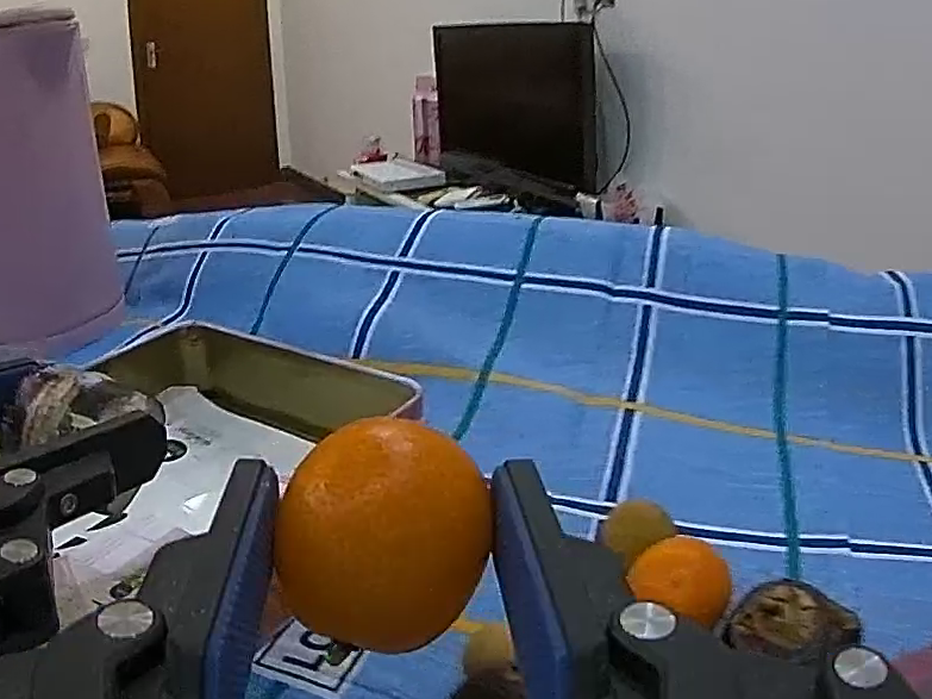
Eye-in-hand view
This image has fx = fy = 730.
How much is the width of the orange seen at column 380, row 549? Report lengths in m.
0.034 m

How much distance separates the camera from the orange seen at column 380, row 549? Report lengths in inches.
4.1 in

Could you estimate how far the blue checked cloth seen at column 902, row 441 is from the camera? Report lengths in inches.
11.3 in

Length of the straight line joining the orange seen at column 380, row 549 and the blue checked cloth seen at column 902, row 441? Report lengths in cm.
31.7 cm

